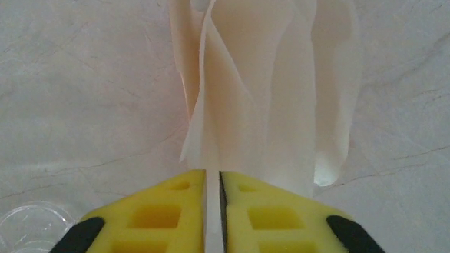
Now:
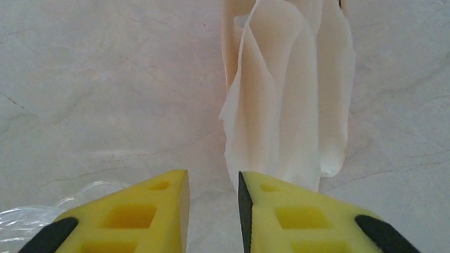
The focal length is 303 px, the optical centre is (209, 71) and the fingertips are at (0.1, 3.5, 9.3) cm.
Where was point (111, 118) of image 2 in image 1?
[42, 124]
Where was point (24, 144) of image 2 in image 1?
out of view
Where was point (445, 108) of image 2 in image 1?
[430, 104]
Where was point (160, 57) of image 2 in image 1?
[103, 45]
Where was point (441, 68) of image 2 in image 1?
[429, 59]
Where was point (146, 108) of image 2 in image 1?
[87, 110]
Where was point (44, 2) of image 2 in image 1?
out of view
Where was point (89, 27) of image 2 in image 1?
[8, 6]
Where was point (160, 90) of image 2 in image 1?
[105, 87]
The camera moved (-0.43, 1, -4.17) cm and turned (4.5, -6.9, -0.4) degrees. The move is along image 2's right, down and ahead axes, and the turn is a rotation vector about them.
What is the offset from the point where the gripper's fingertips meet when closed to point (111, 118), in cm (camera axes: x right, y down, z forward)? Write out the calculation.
Match in image 1: (42, 124)
Lens distortion: small
With the camera's turn undone = (42, 124) rotated by (-4.5, 6.9, 0.4) degrees = (84, 144)
Disparity in x = 84 - 111 = -27 px
Pixels from centre = 84 - 209 = -125 px
Depth = (focal length * move right - pixels from centre * move ahead) / disparity = (303 * (-0.43) - (-125) * (-4.17)) / (-27) = (-130.29 - 521.25) / (-27) = -651.54 / (-27) = 24.1 cm
Right of the camera = (x - centre x) * depth / focal length = (111 - 209) * 24.1 / 303 = -7.8 cm
Down from the camera = (y - centre y) * depth / focal length = (118 - 71) * 24.1 / 303 = 3.7 cm
From the fingertips = (right, down, depth) - fingertips = (-7.8, 3.7, 24.1) - (0.1, 3.5, 9.3) = (-7.9, 0.2, 14.8) cm
Between the fingers? no
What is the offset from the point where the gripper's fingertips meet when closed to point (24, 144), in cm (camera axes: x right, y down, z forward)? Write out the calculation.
Match in image 1: out of view, so can't triangulate
Depth by eye: about 24.1 cm
Right of the camera: about -14.9 cm
Down from the camera: about 5.9 cm
From the fingertips = (right, down, depth) - fingertips = (-14.9, 5.9, 24.1) - (0.1, 3.5, 9.3) = (-15.0, 2.4, 14.8) cm
Between the fingers? no
